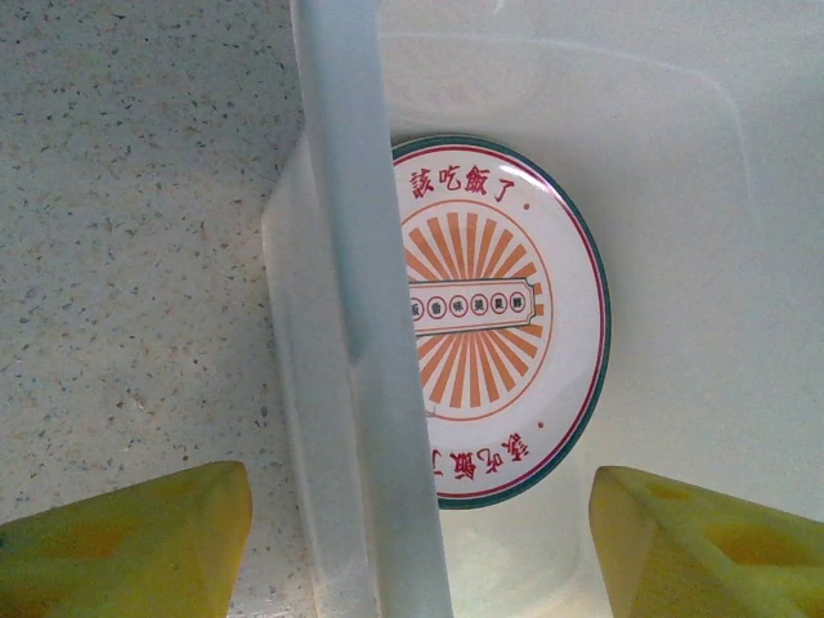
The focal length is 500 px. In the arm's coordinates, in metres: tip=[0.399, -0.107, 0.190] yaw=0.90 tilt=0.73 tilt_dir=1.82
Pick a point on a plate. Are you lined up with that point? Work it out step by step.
Plate: pixel (510, 299)
Where the gripper would land if lowered vertically: (418, 492)
Offset right in the image: about 0.125 m
Offset up in the image: about 0.055 m
Image right, in the arm's axes = (cos(yaw), sin(yaw)) = (cos(0.90), sin(0.90)) = (0.622, 0.783)
Image up, in the arm's axes = (-sin(yaw), cos(yaw)) = (-0.783, 0.622)
Move = offset right * image right + offset up * image up = 0.125 * (0.622, 0.783) + 0.055 * (-0.783, 0.622) = (0.035, 0.132) m
Target = tip + move = (0.399, -0.107) + (0.035, 0.132) = (0.434, 0.025) m
Length of the move = sqrt(0.035^2 + 0.132^2) = 0.137 m
Lined up (within 0.02 m)? 0.137 >= 0.02, so no
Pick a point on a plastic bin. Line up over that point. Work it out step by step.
Plastic bin: pixel (674, 116)
Where the gripper would land if lowered vertically: (418, 492)
Offset right in the image: about 0.165 m
Offset up in the image: about 0.136 m
Image right, in the arm's axes = (cos(yaw), sin(yaw)) = (cos(0.90), sin(0.90)) = (0.622, 0.783)
Image up, in the arm's axes = (-sin(yaw), cos(yaw)) = (-0.783, 0.622)
Move = offset right * image right + offset up * image up = 0.165 * (0.622, 0.783) + 0.136 * (-0.783, 0.622) = (-0.004, 0.214) m
Target = tip + move = (0.399, -0.107) + (-0.004, 0.214) = (0.395, 0.107) m
Length of the move = sqrt((-0.004)^2 + 0.214^2) = 0.214 m
Lined up to begin with (within 0.02 m)? 0.214 >= 0.02, so no
